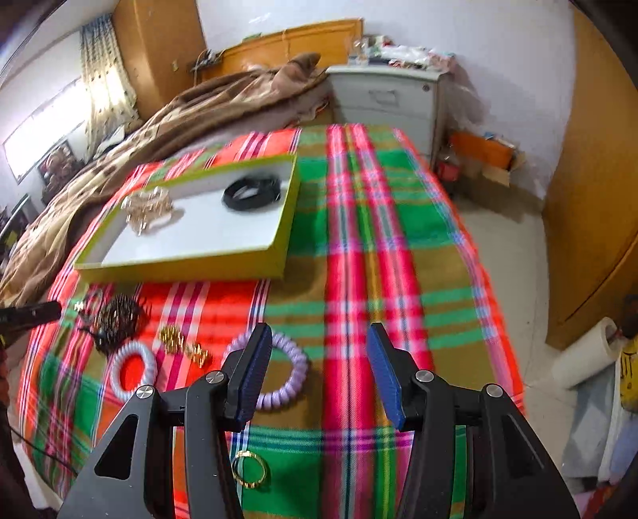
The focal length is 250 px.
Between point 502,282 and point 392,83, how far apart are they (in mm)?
781

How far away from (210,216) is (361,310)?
189 millimetres

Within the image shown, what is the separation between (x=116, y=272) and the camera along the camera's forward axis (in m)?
0.18

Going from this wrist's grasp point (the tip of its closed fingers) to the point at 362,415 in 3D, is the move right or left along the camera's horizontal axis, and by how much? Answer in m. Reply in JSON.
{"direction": "right", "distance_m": 0.024}

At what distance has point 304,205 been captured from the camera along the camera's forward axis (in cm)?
23.6

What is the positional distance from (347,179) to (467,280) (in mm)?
165

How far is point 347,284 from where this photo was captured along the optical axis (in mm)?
172

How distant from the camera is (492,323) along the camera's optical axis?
0.14 meters

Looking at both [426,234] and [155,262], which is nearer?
[155,262]

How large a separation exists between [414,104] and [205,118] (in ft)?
2.16

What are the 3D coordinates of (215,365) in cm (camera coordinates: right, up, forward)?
(-6.7, -6.4, 14.4)

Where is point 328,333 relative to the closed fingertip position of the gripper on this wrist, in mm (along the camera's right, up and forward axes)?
(6, -5, 21)

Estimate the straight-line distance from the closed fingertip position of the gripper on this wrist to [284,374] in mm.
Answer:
35

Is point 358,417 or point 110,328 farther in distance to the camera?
point 110,328

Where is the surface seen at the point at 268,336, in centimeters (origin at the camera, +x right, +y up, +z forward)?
(-2.3, -3.2, 10.9)

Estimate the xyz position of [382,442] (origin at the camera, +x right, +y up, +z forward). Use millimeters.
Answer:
(35, -92, 103)

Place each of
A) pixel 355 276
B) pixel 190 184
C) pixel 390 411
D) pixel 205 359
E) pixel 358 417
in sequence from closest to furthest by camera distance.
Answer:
1. pixel 390 411
2. pixel 358 417
3. pixel 205 359
4. pixel 355 276
5. pixel 190 184

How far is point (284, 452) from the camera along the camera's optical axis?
105mm

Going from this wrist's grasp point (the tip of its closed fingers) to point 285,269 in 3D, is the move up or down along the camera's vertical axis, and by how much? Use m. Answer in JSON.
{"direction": "up", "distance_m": 0.035}

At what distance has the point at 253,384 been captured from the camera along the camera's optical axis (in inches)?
3.25

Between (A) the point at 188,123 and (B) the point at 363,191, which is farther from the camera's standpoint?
(A) the point at 188,123

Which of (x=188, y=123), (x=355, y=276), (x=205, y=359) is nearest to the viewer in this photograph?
(x=205, y=359)

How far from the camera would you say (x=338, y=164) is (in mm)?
281

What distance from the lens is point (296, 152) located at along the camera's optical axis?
316 mm

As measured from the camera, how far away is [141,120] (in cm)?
162.1

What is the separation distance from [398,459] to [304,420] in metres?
0.06

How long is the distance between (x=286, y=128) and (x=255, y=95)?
370mm
